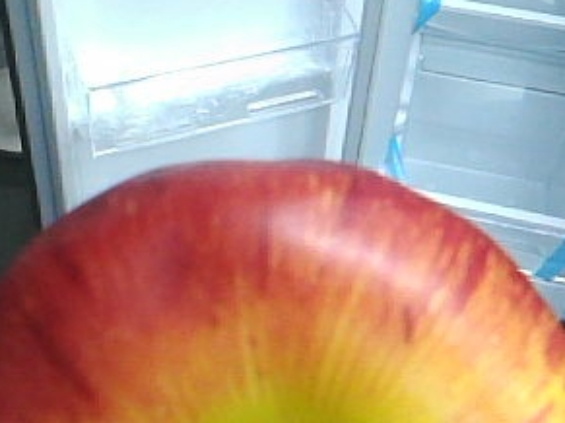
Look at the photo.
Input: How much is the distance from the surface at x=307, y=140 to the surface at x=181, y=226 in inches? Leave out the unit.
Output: 38.9
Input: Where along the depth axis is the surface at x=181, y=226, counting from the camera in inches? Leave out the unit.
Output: 3.5
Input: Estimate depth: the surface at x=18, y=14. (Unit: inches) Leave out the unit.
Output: 32.4
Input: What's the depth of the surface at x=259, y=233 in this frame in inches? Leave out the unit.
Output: 3.5
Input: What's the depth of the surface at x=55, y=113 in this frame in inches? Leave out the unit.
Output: 34.9
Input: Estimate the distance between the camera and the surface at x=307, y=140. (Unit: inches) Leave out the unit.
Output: 42.3
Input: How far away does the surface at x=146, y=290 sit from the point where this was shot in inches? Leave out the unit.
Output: 3.4
